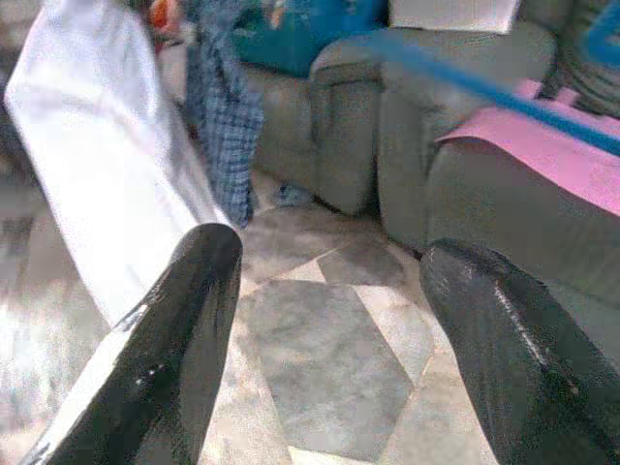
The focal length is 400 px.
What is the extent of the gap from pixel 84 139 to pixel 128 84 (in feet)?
0.401

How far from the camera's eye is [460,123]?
0.836 metres

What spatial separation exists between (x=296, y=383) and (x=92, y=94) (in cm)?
66.8

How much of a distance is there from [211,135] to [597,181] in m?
0.670

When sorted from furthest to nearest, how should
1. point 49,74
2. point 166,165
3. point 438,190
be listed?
point 438,190
point 166,165
point 49,74

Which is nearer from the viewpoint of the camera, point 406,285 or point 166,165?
point 166,165

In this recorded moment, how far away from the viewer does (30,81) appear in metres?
0.450

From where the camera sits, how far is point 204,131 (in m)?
0.698

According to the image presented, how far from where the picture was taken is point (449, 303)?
8.9cm

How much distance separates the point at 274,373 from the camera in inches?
34.38

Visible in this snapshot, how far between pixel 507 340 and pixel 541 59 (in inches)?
46.98

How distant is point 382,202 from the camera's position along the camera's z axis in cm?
112.2

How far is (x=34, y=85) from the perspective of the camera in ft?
1.491

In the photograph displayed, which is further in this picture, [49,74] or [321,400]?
[321,400]

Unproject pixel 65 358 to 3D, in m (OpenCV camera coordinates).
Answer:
(-0.581, 0.302, 0.913)

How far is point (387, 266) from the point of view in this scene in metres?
1.119

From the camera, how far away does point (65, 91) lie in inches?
19.22

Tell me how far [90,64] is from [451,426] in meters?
0.887

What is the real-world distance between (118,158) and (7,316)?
0.773 meters

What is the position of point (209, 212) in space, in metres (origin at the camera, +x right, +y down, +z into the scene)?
(-0.206, -0.036, 0.788)

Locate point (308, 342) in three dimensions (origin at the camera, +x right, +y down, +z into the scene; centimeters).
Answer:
(-0.9, 26.7, 93.3)

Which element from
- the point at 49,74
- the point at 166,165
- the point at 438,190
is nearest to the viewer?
the point at 49,74
